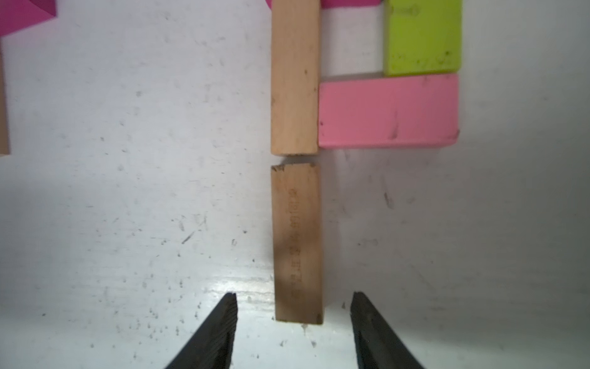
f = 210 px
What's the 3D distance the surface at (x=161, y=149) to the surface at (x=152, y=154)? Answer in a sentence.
The direct distance between the surface at (x=161, y=149) and the surface at (x=152, y=154) works out to 0.007 metres.
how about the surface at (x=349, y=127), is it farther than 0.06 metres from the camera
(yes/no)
yes
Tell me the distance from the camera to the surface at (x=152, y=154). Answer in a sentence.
The z-distance from the camera to the surface at (x=152, y=154) is 0.138 metres.
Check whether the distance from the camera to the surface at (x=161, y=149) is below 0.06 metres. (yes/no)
no
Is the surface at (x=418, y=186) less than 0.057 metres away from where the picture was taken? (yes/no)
no
